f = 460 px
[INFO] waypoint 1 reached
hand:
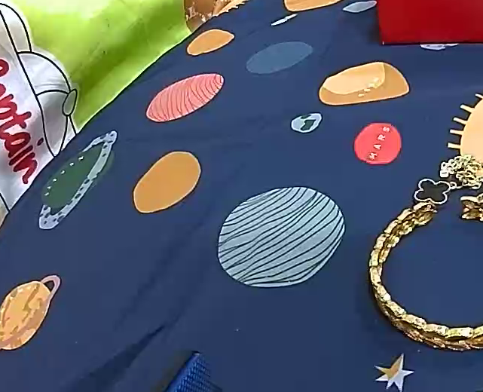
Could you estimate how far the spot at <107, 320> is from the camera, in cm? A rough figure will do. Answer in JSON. {"estimate_cm": 17}
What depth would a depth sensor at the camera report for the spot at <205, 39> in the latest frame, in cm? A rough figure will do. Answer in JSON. {"estimate_cm": 34}
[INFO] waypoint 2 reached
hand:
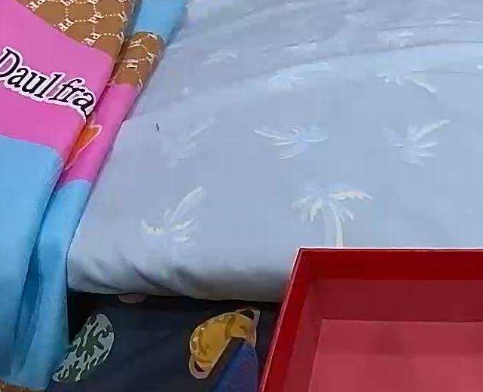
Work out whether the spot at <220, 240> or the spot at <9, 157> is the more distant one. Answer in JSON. {"estimate": "spot at <9, 157>"}
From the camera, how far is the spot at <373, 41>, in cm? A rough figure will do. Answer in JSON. {"estimate_cm": 41}
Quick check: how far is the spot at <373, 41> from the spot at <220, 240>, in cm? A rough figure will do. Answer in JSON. {"estimate_cm": 27}
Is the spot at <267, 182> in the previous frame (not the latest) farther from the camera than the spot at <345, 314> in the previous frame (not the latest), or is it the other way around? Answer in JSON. {"estimate": "spot at <267, 182> in the previous frame (not the latest)"}
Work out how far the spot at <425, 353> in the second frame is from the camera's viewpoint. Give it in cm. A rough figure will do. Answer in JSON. {"estimate_cm": 19}
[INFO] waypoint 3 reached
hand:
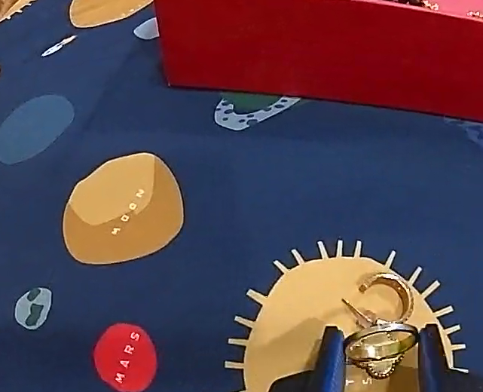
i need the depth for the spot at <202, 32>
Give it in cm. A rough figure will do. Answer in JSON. {"estimate_cm": 17}
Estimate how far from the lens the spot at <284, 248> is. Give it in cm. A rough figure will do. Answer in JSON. {"estimate_cm": 15}
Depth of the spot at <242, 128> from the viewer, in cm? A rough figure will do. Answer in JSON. {"estimate_cm": 18}
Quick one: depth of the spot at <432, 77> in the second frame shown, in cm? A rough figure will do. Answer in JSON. {"estimate_cm": 33}
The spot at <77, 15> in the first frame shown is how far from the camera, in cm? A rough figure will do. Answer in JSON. {"estimate_cm": 29}
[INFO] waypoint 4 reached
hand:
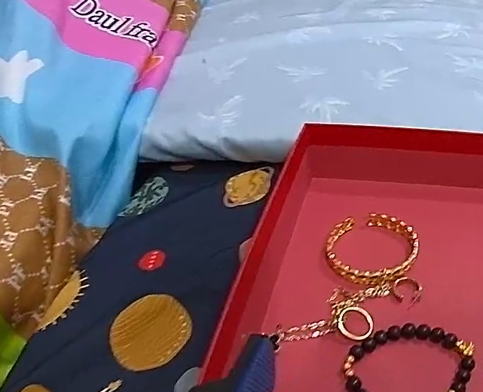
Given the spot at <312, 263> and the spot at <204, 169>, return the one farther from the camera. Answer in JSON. {"estimate": "spot at <204, 169>"}
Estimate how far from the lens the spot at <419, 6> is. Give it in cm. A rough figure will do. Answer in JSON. {"estimate_cm": 56}
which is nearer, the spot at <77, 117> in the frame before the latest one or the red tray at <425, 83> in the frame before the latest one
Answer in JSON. {"estimate": "red tray at <425, 83> in the frame before the latest one"}
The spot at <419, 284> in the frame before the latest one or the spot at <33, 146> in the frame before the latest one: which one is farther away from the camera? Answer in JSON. {"estimate": "spot at <33, 146> in the frame before the latest one"}
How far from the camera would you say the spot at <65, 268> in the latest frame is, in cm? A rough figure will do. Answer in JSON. {"estimate_cm": 34}
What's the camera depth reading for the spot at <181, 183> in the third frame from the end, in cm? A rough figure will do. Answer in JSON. {"estimate_cm": 29}
